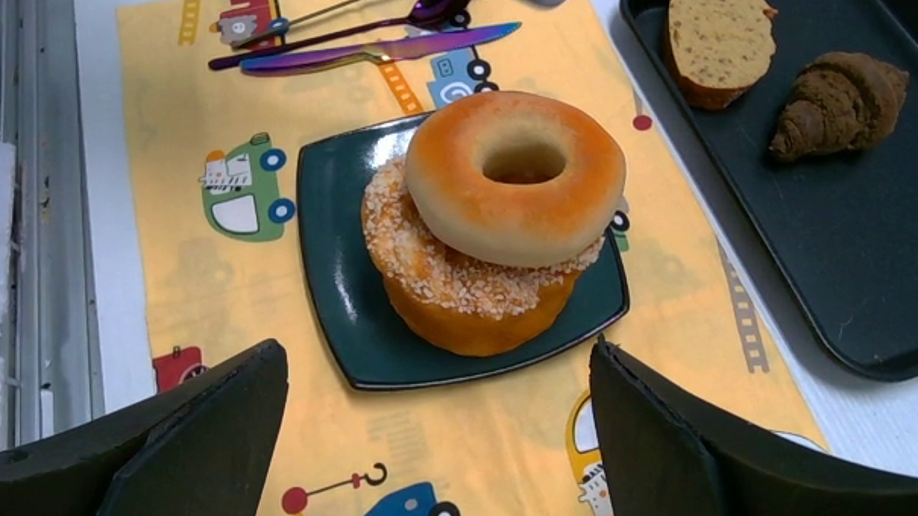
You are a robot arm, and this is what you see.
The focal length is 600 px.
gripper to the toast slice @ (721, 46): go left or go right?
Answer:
Right.
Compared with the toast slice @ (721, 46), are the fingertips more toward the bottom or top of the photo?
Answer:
Bottom.
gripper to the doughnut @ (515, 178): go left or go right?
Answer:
Right.
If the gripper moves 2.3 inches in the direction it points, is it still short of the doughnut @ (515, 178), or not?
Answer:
Yes.
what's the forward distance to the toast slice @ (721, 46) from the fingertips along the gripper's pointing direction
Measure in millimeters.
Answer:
Around 327 millimeters.
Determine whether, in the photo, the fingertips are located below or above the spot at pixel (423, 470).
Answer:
Above.
